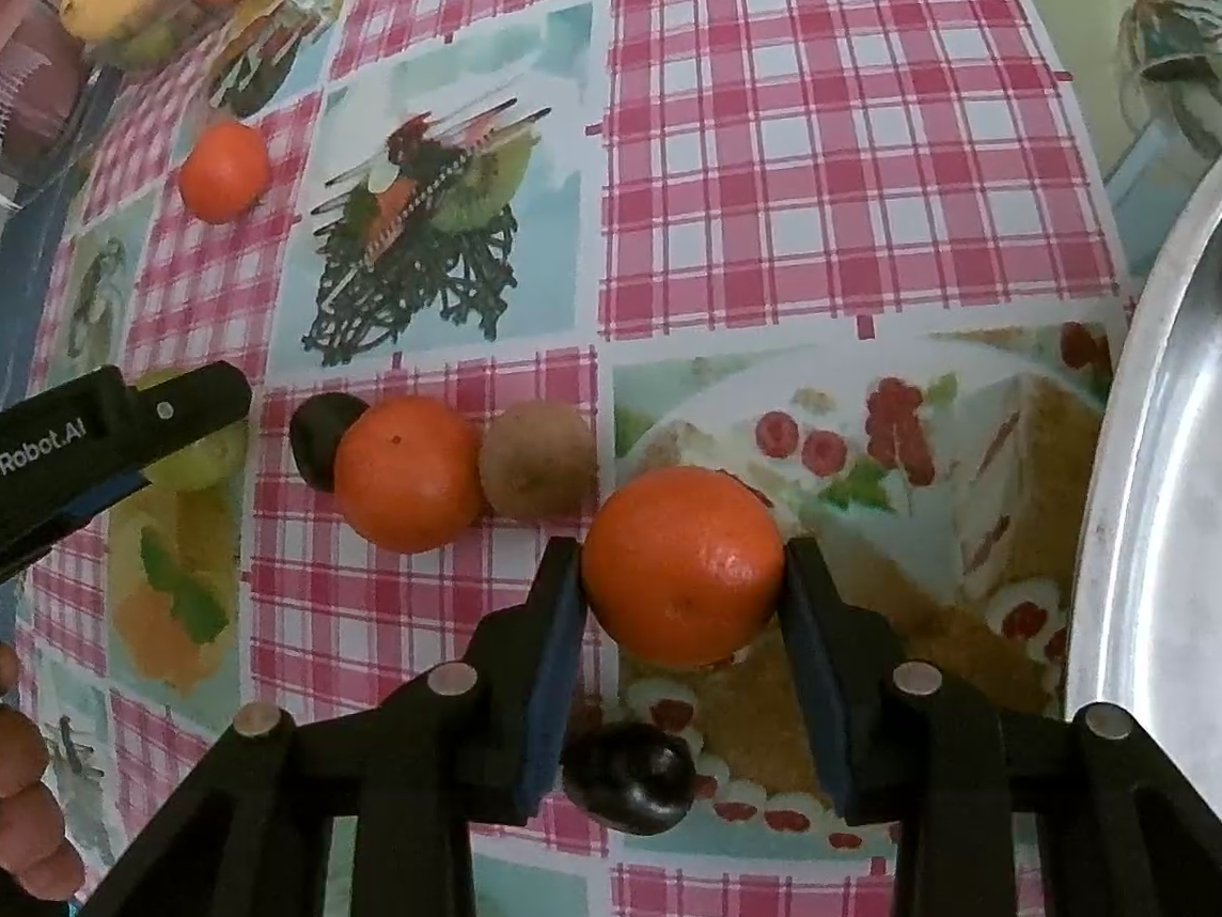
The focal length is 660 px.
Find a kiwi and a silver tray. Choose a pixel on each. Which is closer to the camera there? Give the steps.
Kiwi: pixel (536, 460), depth ≈ 12.6 cm
Silver tray: pixel (1170, 317), depth ≈ 8.7 cm
Comparison: 8.7 < 12.6
Answer: silver tray
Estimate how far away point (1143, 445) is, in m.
0.09
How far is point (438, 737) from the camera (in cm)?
6.3
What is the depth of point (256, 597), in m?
0.16
